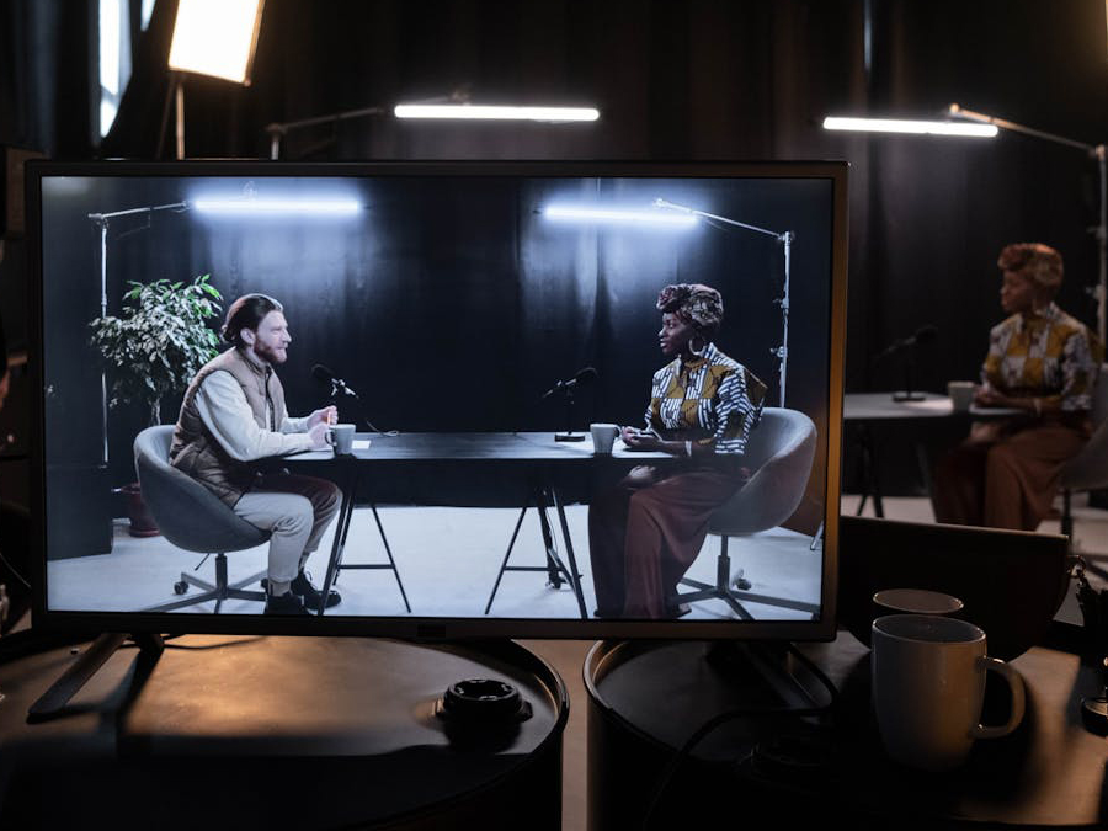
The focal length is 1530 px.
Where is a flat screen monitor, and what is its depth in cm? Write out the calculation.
Pixel: (441, 398)
Edge pixels: (40, 387), (837, 404)
Size in pixels = sqrt((837 - 40)**2 + (404 - 387)**2) = 797 px
True size ~ 65.3 cm
Depth = focal length * true size / size in pixels = 1530 * 65.3 / 797 = 125.4 cm
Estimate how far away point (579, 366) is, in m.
1.24
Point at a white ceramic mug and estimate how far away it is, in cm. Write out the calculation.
Pixel: (935, 690)
Edge pixels: (907, 616), (960, 763)
Size in pixels = sqrt((960 - 907)**2 + (763 - 616)**2) = 156 px
True size ~ 11.7 cm
Depth = focal length * true size / size in pixels = 1530 * 11.7 / 156 = 114.8 cm
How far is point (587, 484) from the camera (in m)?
1.25
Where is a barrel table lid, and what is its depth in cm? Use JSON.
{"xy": [211, 728], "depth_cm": 125.4}
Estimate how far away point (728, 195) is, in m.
1.25
